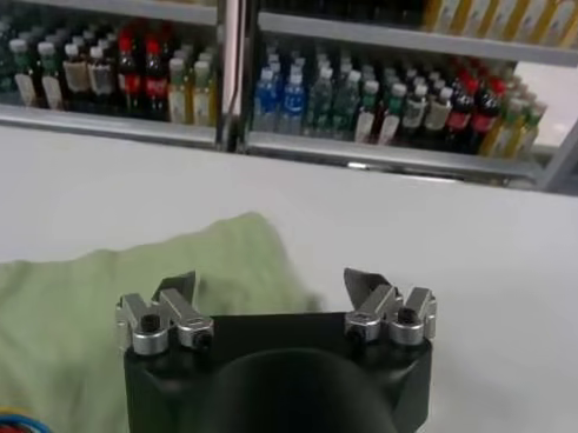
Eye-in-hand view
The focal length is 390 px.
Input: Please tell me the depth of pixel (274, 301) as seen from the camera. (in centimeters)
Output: It's 22.7cm away.
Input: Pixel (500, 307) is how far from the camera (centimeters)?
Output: 24.7cm, roughly.
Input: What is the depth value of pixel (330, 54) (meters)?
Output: Roughly 1.236m.
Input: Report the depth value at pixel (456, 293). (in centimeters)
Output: Maybe 25.1cm.
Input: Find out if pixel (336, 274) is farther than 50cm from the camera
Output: no
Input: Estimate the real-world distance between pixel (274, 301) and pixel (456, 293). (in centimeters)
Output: That's roughly 11.8cm.
